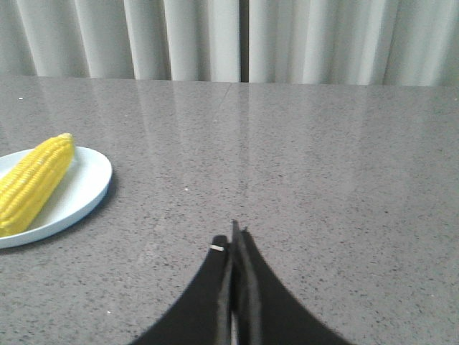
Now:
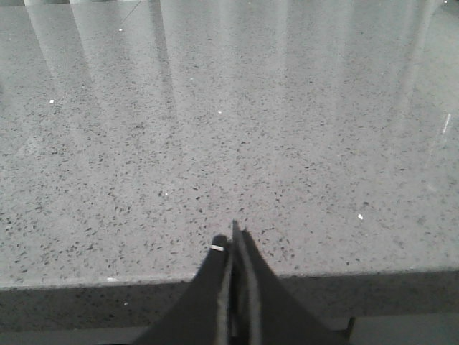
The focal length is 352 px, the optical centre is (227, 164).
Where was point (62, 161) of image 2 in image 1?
[172, 275]
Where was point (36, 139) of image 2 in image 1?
[152, 246]
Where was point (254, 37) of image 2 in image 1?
[334, 143]
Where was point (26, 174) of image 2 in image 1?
[146, 285]
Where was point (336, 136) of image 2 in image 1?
[406, 289]
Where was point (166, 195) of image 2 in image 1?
hidden
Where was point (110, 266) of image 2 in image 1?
out of view
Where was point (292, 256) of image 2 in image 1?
out of view
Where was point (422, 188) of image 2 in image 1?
out of view
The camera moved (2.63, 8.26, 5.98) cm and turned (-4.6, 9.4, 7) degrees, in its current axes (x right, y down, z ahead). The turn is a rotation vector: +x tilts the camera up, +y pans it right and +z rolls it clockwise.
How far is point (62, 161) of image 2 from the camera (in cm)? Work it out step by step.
Same point in image 1: (172, 275)
Lens distortion: small
Corrected for the turn = (172, 275) rotated by (4.6, -9.4, -7) degrees = (126, 258)
Shift in y = 258 - 161 = 97 px
Pixels from centre = 258 - 164 = 94 px
Depth = (focal length · move down - pixels from centre · move ahead) / shift = (352 · 8.26 - 94 · 5.98) / 97 = (2907.52 - 562.12) / 97 = 2345.4 / 97 = 24.2 cm
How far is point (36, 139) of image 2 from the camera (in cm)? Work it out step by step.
Same point in image 1: (152, 246)
Lens distortion: small
Corrected for the turn = (152, 246) rotated by (4.6, -9.4, -7) degrees = (100, 232)
Shift in y = 232 - 139 = 93 px
Pixels from centre = 232 - 164 = 68 px
Depth = (focal length · move down - pixels from centre · move ahead) / shift = (352 · 8.26 - 68 · 5.98) / 93 = (2907.52 - 406.64) / 93 = 2500.88 / 93 = 26.9 cm
